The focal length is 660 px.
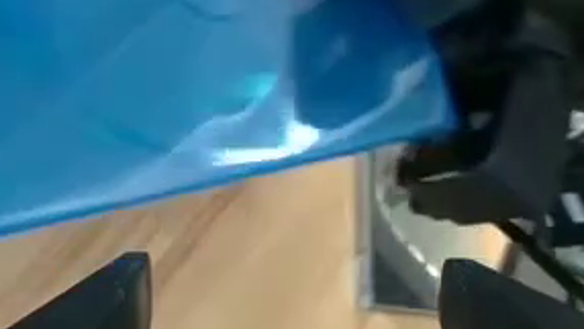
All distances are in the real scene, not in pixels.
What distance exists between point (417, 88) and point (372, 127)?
20mm

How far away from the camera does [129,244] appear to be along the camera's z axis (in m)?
0.305

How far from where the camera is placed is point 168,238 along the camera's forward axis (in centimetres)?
32.1

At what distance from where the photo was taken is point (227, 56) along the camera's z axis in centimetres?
18.5

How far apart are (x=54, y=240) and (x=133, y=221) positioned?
0.136 feet

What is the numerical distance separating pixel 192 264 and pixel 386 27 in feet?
0.569

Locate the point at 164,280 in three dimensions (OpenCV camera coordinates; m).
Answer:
(-0.062, 0.056, 0.314)

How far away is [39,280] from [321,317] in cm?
17.3

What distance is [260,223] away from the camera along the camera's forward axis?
0.366m

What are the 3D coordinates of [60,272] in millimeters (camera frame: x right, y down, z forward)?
(-100, 47, 278)

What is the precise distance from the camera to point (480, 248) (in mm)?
526

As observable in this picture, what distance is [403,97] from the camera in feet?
0.660

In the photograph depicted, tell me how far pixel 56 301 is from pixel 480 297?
0.057m

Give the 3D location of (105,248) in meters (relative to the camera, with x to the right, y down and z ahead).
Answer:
(-0.085, 0.038, 0.295)

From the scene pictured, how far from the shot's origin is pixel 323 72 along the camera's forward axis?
0.194 m

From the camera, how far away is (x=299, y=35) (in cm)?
19.4

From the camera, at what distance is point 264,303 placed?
357 millimetres
